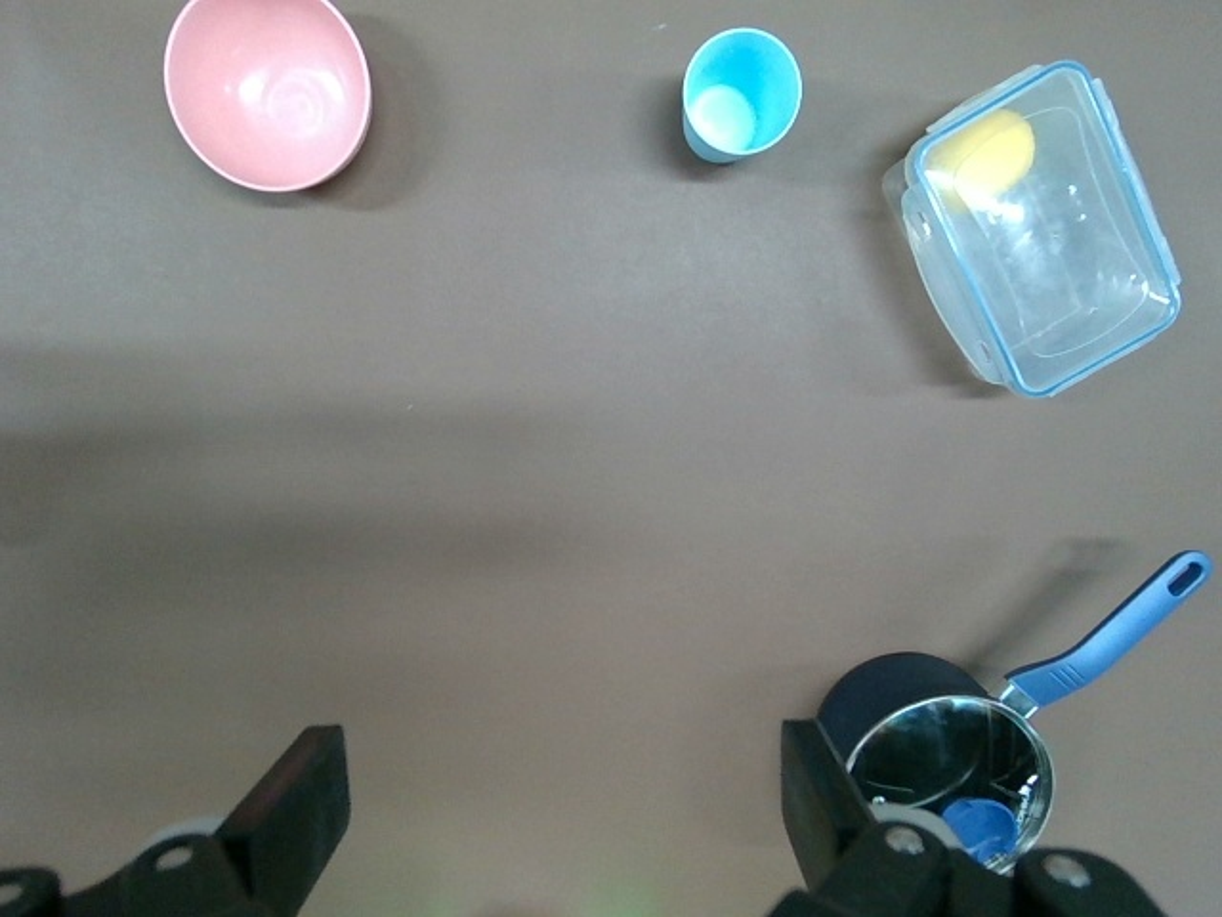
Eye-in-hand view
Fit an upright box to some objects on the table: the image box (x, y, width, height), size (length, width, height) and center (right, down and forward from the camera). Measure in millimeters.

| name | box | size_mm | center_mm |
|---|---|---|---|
| clear plastic food container | [884, 61, 296, 336] | [204, 152, 80] | [293, -156, 529] |
| blue cup | [684, 29, 118, 135] | [82, 74, 65] | [87, -246, 515] |

